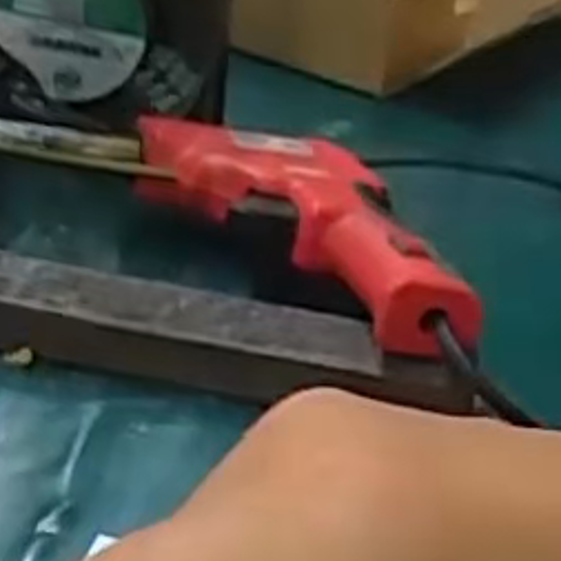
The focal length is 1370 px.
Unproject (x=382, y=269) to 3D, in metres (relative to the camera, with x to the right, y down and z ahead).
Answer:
(0.032, -0.003, 0.434)

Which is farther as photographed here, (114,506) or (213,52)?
(213,52)

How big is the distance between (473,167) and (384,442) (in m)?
0.384

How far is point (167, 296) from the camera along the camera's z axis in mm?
427

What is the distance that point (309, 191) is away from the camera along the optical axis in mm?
469

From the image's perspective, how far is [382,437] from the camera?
0.193 metres

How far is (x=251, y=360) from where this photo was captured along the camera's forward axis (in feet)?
1.352

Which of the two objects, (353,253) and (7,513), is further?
(353,253)

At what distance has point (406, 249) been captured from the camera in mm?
427

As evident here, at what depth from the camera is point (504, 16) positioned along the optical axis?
698 mm

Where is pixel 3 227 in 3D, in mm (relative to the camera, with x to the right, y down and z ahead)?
(-112, -22, 550)

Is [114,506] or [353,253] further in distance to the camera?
[353,253]

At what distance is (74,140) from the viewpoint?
481mm

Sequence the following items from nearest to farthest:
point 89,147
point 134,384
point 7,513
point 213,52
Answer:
point 7,513, point 134,384, point 89,147, point 213,52

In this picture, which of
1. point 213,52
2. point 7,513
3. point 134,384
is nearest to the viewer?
point 7,513

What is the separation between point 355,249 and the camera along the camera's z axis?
44.6cm

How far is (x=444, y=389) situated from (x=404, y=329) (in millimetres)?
21

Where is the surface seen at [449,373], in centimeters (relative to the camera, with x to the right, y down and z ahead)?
(4.9, 2.8, 40.6)

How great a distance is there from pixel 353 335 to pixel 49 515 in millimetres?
114

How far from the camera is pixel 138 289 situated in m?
0.426

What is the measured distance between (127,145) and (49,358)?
0.316 ft

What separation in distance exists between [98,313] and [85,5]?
0.149 metres

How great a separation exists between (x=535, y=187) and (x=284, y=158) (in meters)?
0.124
